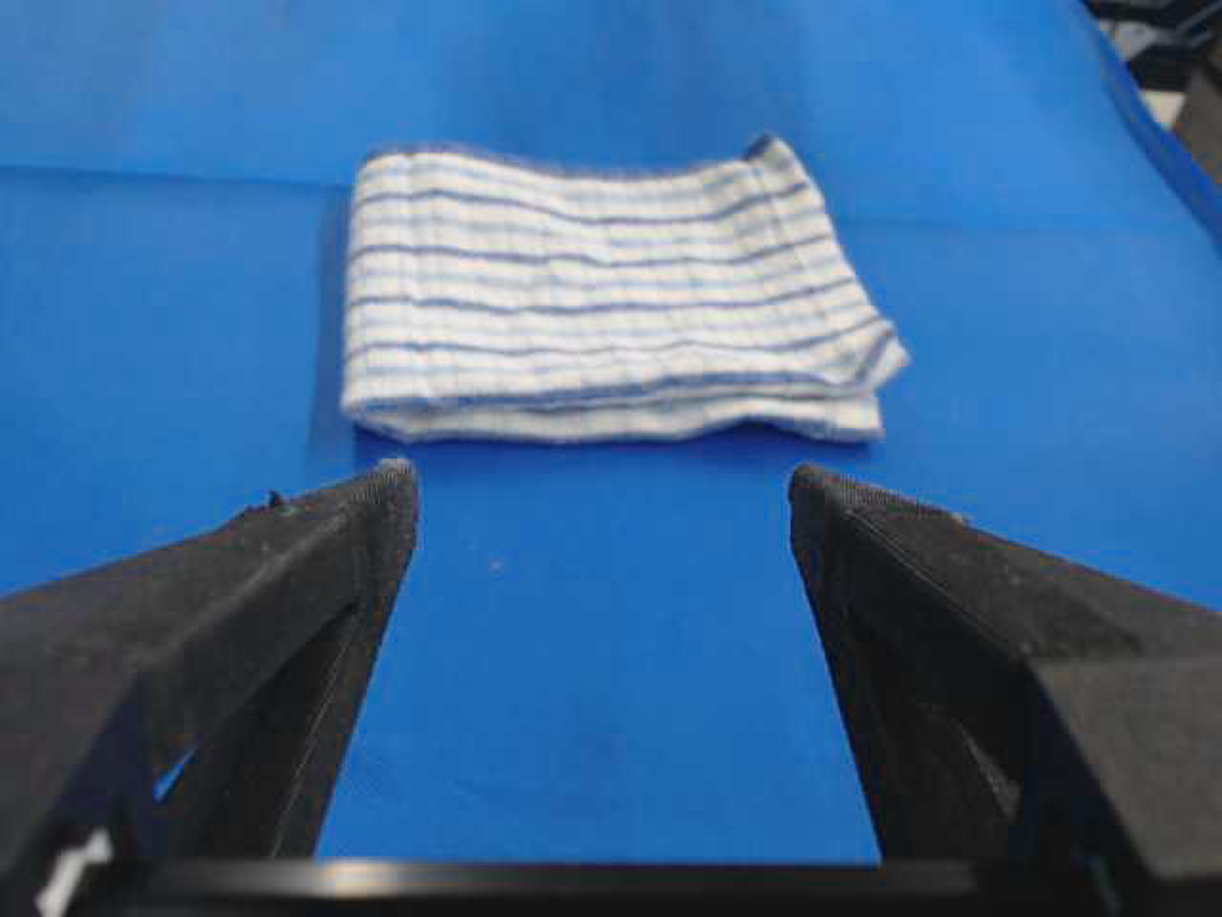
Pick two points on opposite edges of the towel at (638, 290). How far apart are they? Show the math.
Actual size ≈ 18.2 cm
Edges: (346, 290), (863, 290)
Size in pixels = 863 - 346 = 517 px
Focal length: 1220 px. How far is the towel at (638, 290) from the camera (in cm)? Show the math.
Distance = focal length · actual size / size in pixels = 1220 · 18.2 / 517 = 42.9 cm
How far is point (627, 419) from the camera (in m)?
0.391
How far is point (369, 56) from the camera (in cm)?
55.4
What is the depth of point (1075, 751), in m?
0.087
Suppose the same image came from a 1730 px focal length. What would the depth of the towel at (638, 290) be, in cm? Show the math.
Distance = focal length · actual size / size in pixels = 1730 · 18.2 / 517 = 60.9 cm
